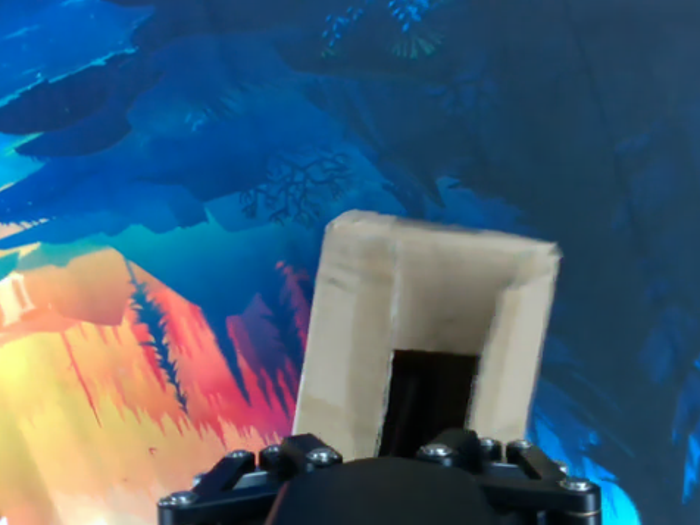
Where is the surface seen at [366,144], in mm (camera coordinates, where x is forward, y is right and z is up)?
(443, 11, 78)

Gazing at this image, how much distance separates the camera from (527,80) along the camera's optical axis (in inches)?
17.18

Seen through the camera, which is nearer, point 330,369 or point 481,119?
point 330,369

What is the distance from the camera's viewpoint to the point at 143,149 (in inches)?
17.64

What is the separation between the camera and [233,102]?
0.444m

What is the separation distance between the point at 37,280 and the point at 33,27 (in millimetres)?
165

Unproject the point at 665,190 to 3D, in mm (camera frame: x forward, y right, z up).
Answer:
(439, 212, 48)

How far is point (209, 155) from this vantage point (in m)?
0.447

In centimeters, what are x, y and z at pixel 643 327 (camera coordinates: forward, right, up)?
(44.7, 20.1, -4.4)

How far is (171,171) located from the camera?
1.472 feet

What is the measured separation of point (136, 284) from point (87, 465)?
13.0cm

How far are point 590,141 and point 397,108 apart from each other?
0.130m

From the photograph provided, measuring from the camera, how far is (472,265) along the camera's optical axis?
30.1cm

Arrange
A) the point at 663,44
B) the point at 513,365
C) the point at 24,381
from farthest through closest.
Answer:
1. the point at 24,381
2. the point at 663,44
3. the point at 513,365

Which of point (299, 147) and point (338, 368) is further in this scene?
point (299, 147)

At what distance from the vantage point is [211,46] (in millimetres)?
442

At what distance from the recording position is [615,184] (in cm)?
44.0

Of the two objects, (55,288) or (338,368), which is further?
(55,288)

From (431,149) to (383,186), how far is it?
1.59 inches

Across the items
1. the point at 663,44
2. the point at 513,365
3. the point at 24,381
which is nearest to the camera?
the point at 513,365

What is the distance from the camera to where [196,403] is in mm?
461

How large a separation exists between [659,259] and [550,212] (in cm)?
8.1

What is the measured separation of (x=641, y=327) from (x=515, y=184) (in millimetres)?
131
